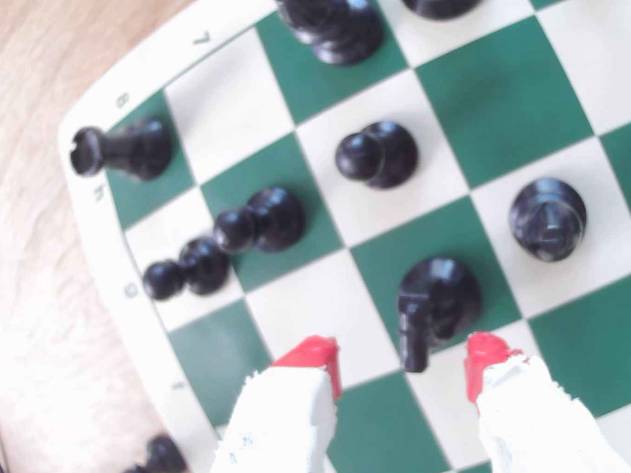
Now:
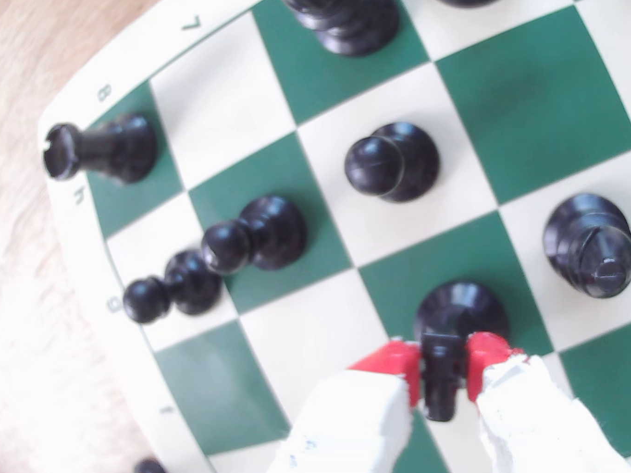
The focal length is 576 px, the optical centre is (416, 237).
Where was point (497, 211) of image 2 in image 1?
[468, 195]
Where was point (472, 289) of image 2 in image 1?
[448, 263]
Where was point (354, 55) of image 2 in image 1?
[345, 64]
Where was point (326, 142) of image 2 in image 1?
[321, 140]
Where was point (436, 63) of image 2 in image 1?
[415, 69]
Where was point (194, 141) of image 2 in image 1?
[204, 142]
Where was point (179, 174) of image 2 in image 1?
[191, 171]
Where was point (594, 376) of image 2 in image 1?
[559, 340]
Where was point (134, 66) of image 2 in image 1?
[149, 76]
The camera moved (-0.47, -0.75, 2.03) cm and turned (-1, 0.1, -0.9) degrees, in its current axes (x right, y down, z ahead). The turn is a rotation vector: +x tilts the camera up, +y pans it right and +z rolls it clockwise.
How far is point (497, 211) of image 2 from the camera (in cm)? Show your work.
In image 1: (468, 195)
Lens distortion: small
Corrected for the turn = (468, 195) rotated by (1, -0.1, 0.9) degrees = (468, 186)
Shift in x = 468 − 497 = -29 px
Pixels from centre = 468 − 416 = 52 px
Depth = (focal length × move right − pixels from centre × move ahead) / shift = (576 × (-0.47) − 52 × 2.03) / (-29) = (-270.72 − 105.56) / (-29) = -376.28 / (-29) = 13.0 cm
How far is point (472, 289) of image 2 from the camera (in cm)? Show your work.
In image 1: (448, 263)
Lens distortion: small
Corrected for the turn = (448, 263) rotated by (1, -0.1, 0.9) degrees = (447, 253)
Shift in y = 253 − 289 = -36 px
Pixels from centre = 253 − 237 = 16 px
Depth = (focal length × move down − pixels from centre × move ahead) / shift = (576 × (-0.75) − 16 × 2.03) / (-36) = (-432 − 32.48) / (-36) = -464.48 / (-36) = 12.9 cm
